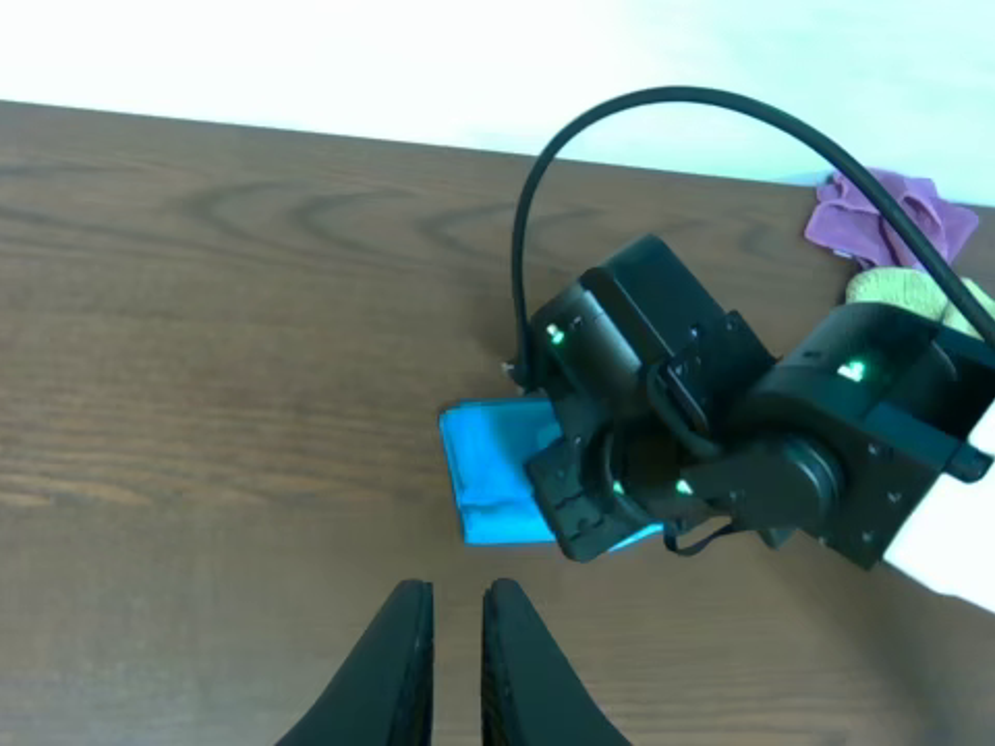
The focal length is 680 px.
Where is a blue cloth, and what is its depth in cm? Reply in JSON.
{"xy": [500, 432], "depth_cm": 49.5}
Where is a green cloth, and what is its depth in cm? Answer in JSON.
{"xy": [896, 287], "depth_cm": 66.1}
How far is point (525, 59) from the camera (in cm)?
59.8
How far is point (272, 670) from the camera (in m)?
0.415
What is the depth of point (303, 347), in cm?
52.1
